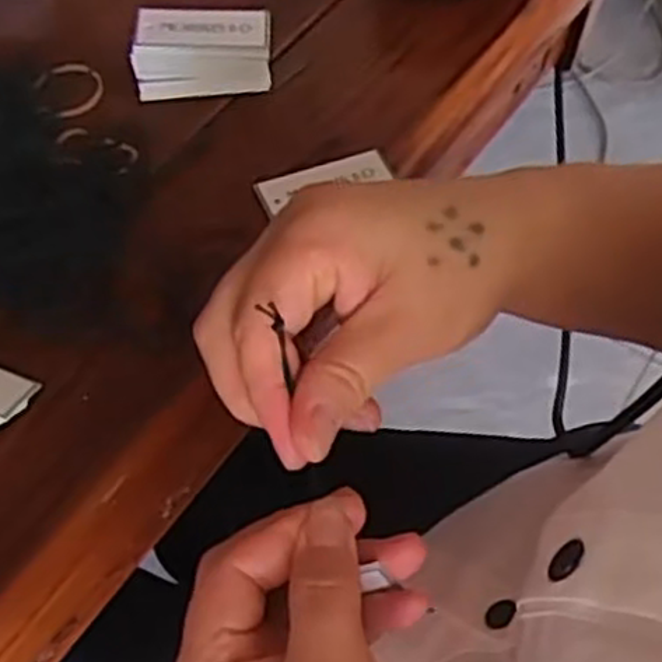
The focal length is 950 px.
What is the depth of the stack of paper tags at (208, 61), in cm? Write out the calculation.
Opposite edges: (129, 53), (271, 53)
Actual size ≈ 6.3 cm
Size in the image = 271 − 129 = 142 px
Depth = focal length × actual size / size in the image = 950 × 6.3 / 142 = 42.1 cm
